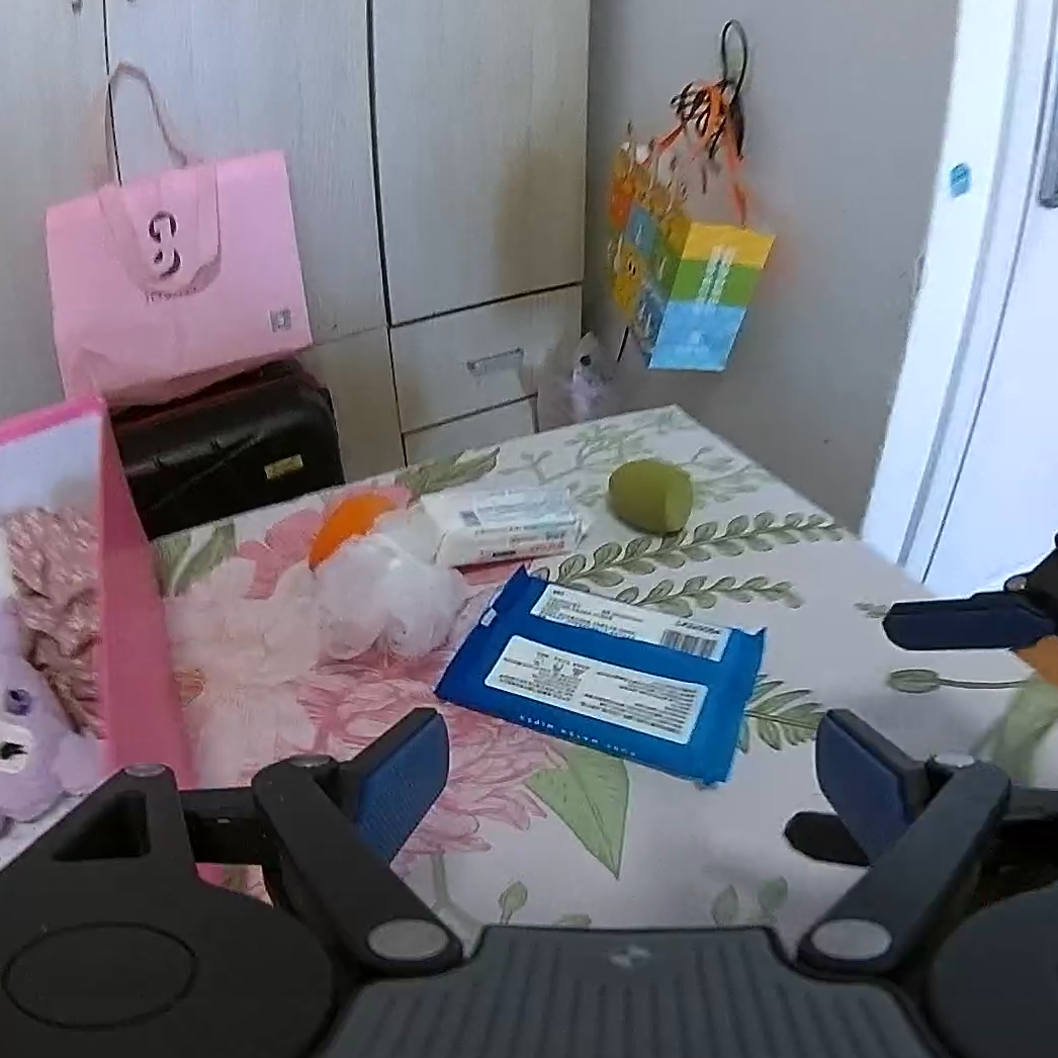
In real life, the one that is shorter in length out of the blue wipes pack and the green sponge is the green sponge.
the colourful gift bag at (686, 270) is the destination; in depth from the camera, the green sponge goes farther
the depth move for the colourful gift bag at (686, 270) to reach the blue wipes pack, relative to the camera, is closer
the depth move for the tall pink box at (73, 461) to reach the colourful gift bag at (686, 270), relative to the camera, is farther
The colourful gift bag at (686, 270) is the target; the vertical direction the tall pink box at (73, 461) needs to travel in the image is up.
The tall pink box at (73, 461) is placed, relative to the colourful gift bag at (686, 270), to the left in this shot.
